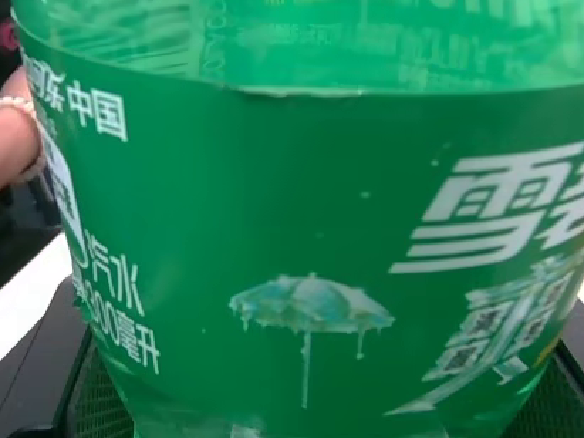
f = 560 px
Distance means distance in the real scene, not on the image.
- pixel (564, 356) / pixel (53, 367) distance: 61 mm
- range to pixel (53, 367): 64 mm
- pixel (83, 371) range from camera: 64 mm
